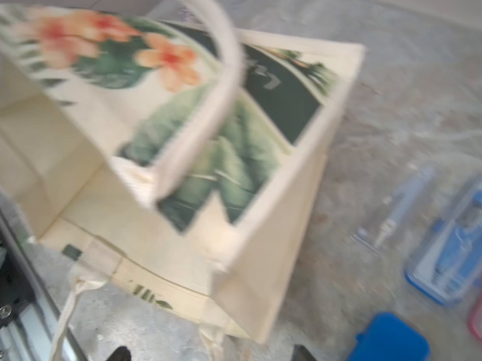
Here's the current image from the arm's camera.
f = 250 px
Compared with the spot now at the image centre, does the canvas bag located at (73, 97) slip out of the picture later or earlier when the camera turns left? Later
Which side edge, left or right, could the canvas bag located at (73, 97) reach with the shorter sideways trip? Left
